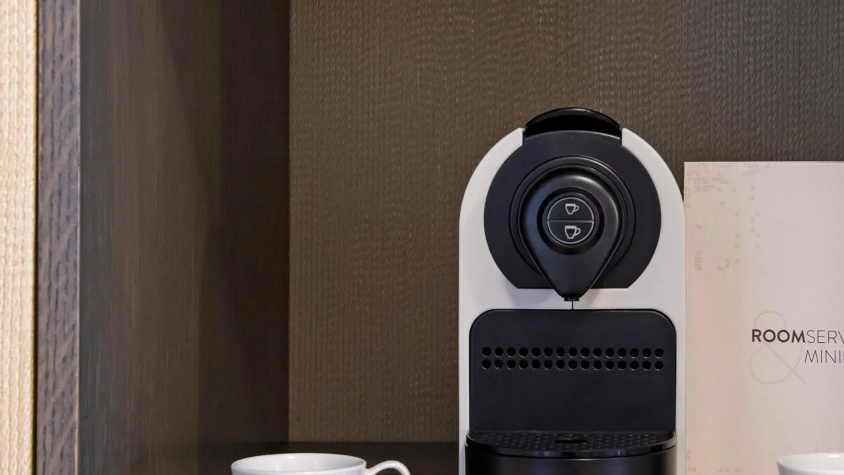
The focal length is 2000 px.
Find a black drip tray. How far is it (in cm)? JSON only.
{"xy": [569, 444], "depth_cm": 107.6}
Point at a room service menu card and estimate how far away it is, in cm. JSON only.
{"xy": [813, 330], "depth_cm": 116.5}
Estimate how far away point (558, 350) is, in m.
1.129
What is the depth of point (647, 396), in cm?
112.3
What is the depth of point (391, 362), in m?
1.417
